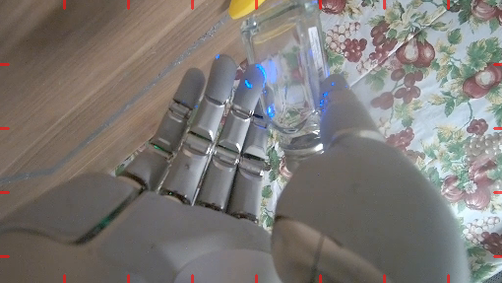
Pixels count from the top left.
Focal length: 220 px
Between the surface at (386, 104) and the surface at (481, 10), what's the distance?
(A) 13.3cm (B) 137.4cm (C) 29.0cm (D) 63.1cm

C

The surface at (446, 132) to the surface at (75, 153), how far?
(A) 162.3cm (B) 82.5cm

B

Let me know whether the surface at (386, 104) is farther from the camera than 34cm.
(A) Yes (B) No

A

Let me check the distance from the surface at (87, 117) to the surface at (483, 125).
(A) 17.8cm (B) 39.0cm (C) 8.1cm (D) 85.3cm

D

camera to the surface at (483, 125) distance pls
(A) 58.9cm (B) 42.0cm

A

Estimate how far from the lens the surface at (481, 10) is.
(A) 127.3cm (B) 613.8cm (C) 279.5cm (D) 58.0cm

D

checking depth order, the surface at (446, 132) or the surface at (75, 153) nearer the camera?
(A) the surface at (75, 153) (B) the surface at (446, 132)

A

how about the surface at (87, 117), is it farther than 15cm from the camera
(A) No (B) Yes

B

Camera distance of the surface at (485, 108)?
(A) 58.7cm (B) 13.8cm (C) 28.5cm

A

